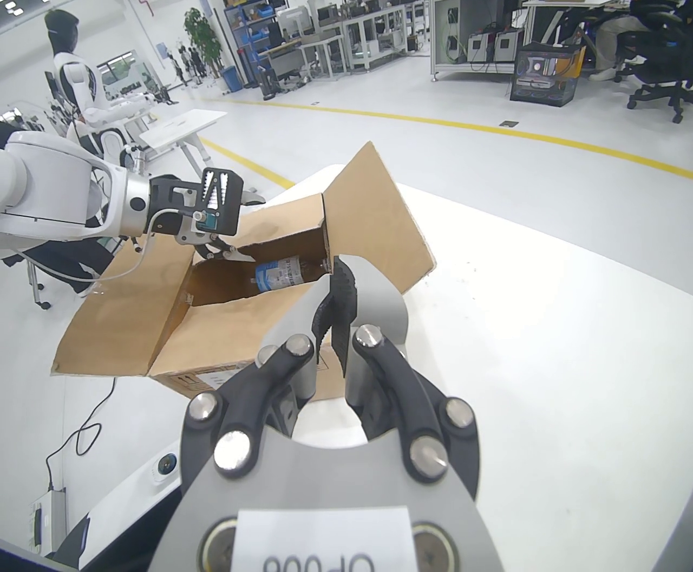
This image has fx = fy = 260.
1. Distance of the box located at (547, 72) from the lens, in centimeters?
I'd estimate 199.4 centimeters.
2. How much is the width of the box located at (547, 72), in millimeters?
I'd estimate 521 millimeters.
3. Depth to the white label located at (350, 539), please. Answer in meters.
It's roughly 0.043 meters from the lens.
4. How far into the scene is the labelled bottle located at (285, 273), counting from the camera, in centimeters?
Around 45.0 centimeters.
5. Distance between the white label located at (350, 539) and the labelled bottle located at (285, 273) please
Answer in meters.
I'd say 0.420 meters.
